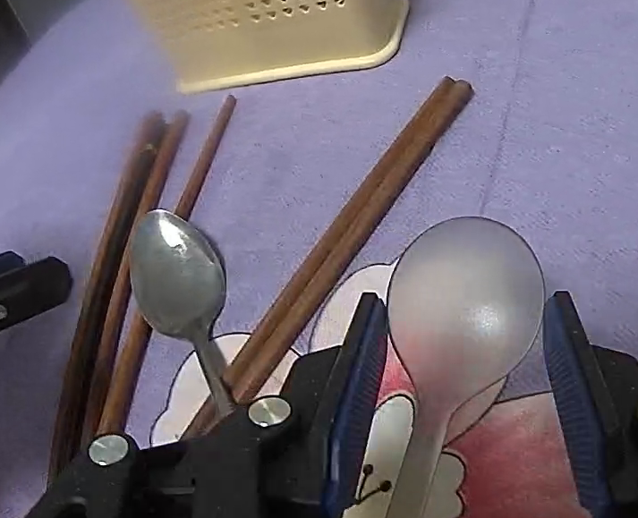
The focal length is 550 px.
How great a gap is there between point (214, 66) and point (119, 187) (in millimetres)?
82

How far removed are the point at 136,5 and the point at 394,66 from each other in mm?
141

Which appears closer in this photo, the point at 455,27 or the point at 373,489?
the point at 373,489

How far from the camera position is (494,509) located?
13.1 cm

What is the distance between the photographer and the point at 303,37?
250 millimetres

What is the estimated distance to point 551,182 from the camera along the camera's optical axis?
0.585ft

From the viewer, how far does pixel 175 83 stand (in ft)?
1.023

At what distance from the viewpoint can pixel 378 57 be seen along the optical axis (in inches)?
9.78

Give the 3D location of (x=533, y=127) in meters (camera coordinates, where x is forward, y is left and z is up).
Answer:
(0.195, -0.082, 0.050)

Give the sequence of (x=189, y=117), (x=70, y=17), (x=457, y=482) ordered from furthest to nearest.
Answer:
(x=70, y=17) → (x=189, y=117) → (x=457, y=482)

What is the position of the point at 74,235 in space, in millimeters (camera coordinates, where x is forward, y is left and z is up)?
(266, 128, 7)

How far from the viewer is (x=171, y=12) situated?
0.256 metres

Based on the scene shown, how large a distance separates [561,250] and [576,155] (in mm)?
42

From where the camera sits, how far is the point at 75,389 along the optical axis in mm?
209

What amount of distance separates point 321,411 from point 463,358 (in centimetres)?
4.3

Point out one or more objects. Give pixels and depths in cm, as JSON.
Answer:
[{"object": "metal spoon", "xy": [178, 276], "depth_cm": 20.9}]

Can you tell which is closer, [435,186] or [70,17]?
[435,186]

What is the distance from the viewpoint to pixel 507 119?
7.97 inches
